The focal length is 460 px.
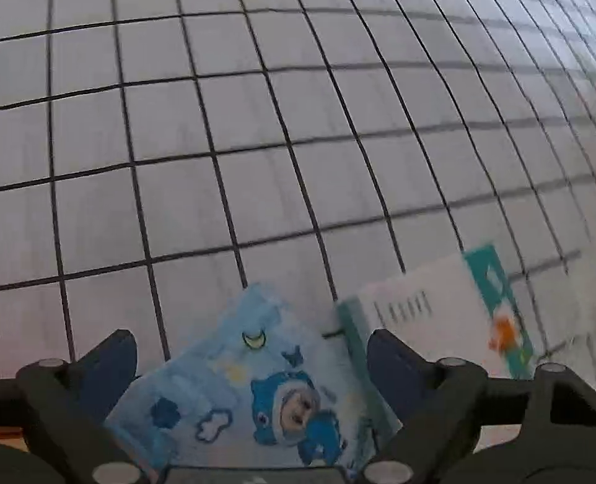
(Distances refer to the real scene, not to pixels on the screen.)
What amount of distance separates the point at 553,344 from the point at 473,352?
80 millimetres

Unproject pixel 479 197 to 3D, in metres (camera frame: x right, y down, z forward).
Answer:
(0.104, -0.025, 0.249)

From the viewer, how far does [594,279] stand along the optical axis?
25.6cm

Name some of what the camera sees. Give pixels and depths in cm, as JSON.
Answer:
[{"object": "checked tablecloth", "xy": [134, 93], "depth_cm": 21.3}, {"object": "blue cartoon-printed soft packet", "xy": [258, 396], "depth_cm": 16.8}]

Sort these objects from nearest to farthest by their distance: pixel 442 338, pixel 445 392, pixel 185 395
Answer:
1. pixel 445 392
2. pixel 185 395
3. pixel 442 338

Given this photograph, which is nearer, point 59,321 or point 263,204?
point 59,321

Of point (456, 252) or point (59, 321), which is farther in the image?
point (456, 252)

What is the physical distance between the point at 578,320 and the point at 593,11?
39.6 centimetres

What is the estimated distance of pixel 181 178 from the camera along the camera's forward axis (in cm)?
20.5

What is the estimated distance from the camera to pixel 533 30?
339 millimetres

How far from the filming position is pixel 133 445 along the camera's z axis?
0.15 meters

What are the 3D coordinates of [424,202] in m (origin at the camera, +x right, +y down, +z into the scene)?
(0.066, -0.020, 0.237)

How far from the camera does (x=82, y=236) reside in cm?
18.3

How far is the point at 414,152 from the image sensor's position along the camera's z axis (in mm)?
247

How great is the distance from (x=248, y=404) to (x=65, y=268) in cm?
9.3

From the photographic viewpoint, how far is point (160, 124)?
0.21 m

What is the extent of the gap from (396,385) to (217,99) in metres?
0.17

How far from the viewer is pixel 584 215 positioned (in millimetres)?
273
